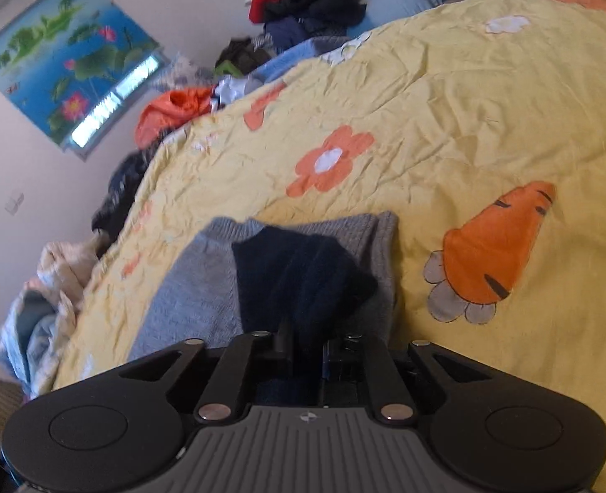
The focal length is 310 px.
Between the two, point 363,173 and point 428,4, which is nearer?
point 363,173

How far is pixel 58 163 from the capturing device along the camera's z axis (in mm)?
1641

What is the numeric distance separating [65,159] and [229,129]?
6.470 feet

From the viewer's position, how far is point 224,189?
43.0 cm

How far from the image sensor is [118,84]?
1.870m

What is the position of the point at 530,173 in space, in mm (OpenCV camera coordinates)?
(130, -42, 139)

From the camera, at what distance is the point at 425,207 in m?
0.177

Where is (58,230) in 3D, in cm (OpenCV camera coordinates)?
(-173.8, -11.9, 169.6)

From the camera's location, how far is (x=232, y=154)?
0.495 meters

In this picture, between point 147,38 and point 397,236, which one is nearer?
point 397,236

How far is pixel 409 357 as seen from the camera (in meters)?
0.082

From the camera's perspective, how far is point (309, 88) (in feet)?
1.432

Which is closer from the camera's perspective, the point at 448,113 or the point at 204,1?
the point at 448,113

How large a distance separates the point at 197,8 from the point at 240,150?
271.0 cm

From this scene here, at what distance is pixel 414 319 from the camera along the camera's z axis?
0.470 feet

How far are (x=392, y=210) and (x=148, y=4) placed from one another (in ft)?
10.095

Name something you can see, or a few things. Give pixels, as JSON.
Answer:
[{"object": "grey garment", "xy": [194, 295]}]

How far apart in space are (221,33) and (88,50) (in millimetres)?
1242
